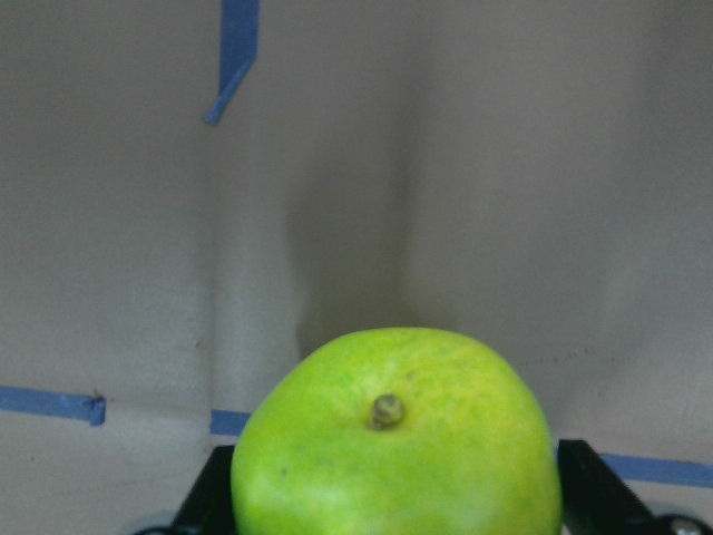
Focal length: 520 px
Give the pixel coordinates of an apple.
(x=396, y=445)
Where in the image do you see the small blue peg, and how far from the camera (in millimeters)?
No small blue peg in this image.
